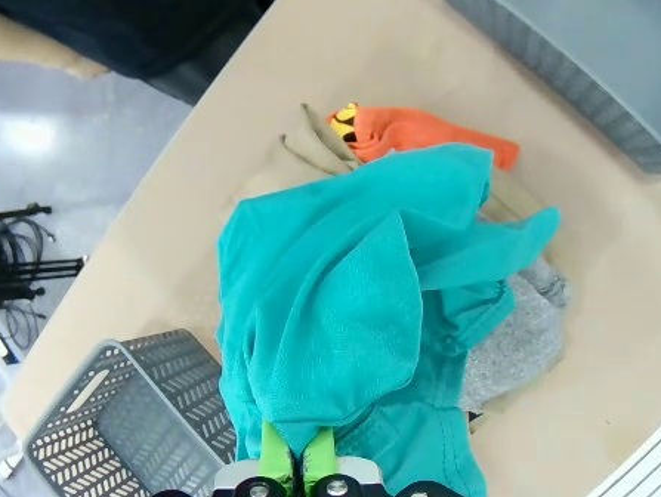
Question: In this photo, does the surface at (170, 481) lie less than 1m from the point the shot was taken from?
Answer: Yep

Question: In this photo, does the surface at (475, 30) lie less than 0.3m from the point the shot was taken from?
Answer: Nope

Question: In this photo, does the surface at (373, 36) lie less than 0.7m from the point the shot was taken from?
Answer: Yep

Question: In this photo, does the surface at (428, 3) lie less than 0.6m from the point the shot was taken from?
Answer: Yep

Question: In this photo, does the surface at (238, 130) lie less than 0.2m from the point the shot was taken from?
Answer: Nope

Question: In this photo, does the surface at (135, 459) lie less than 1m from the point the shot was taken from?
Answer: Yep

